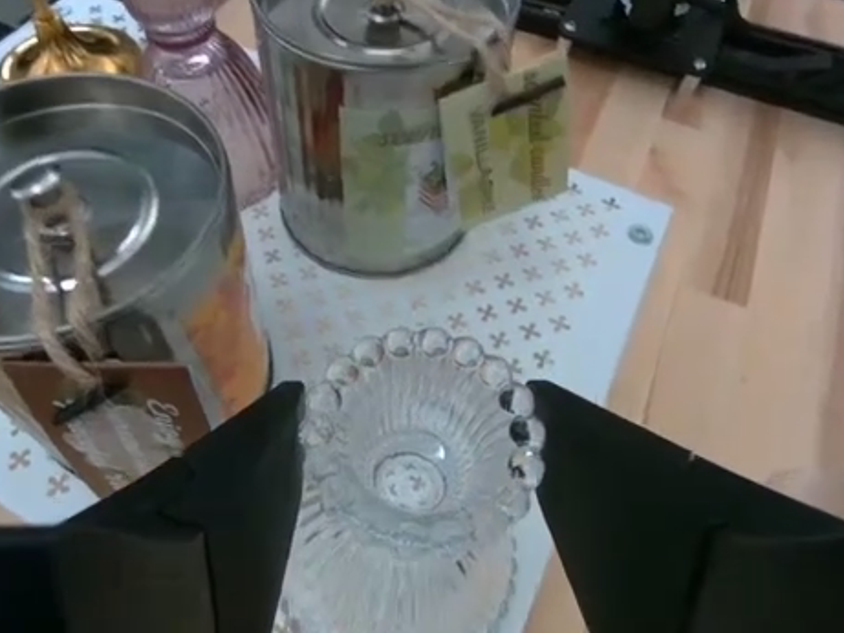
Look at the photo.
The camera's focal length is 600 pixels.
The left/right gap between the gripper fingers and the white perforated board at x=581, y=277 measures 7.8 cm to the right.
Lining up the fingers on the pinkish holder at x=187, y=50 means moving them 7.3 cm to the left and 7.0 cm up.
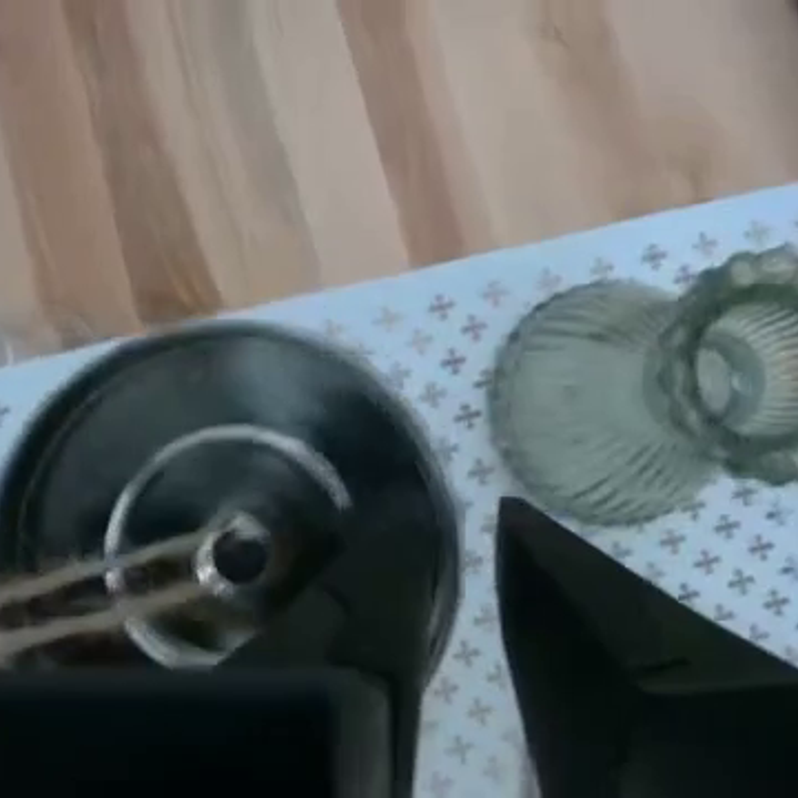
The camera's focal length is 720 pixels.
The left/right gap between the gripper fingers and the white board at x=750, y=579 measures 8.9 cm to the right.
